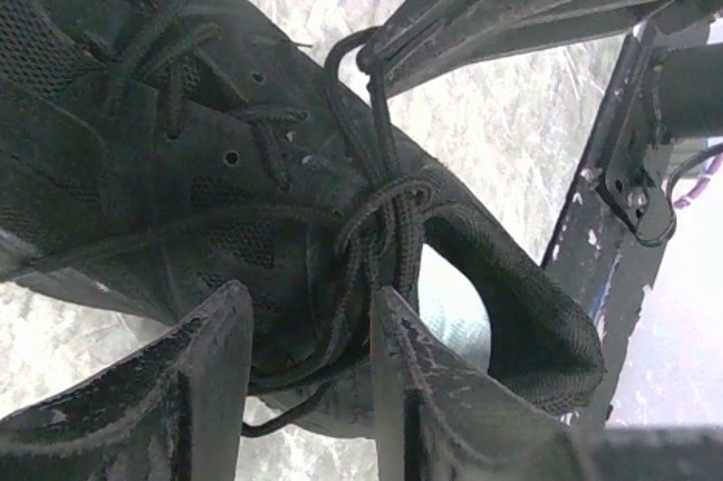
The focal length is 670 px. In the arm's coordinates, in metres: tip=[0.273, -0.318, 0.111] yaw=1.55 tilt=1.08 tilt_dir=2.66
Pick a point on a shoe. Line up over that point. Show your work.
Shoe: at (67, 98)
Going straight down, the gripper lands at: (123, 269)
Error right in the picture ≈ -0.041 m
Error up in the picture ≈ 0.044 m
Picture right, in the arm's axes = (cos(yaw), sin(yaw)) = (cos(1.55), sin(1.55)) = (0.021, 1.000)
Picture up, in the arm's axes = (-sin(yaw), cos(yaw)) = (-1.000, 0.021)
Move = error right × picture right + error up × picture up = -0.041 × (0.021, 1.000) + 0.044 × (-1.000, 0.021) = (-0.045, -0.040) m
New position = tip + move = (0.273, -0.318) + (-0.045, -0.040) = (0.228, -0.358) m
Distance to move = √((-0.045)² + (-0.040)²) = 0.060 m
Lined up to begin with (within 0.02 m)? 0.060 ≥ 0.02, so no
